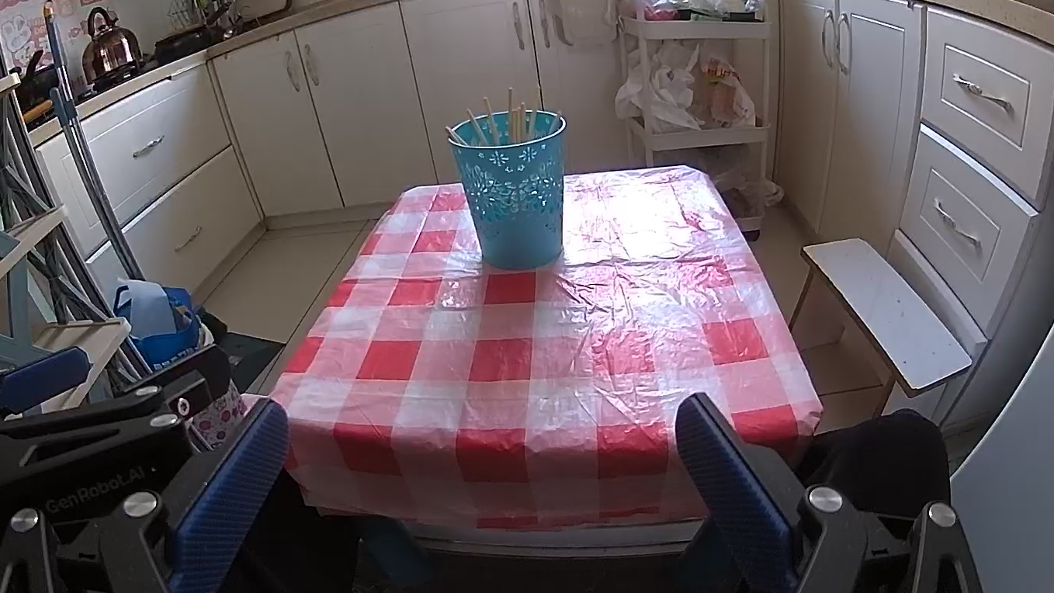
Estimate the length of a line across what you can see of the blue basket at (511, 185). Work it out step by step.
Actual size ≈ 10.8 cm
Edge pixels: (465, 190), (563, 190)
Size in the image = 563 - 465 = 98 px
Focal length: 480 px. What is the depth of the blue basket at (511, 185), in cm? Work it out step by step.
Depth = focal length × actual size / size in the image = 480 × 10.8 / 98 = 52.9 cm
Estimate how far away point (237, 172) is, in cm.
159.4
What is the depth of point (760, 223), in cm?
119.9
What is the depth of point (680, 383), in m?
0.371
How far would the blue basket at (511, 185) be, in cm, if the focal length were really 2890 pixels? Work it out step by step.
Depth = focal length × actual size / size in the image = 2890 × 10.8 / 98 = 318.5 cm
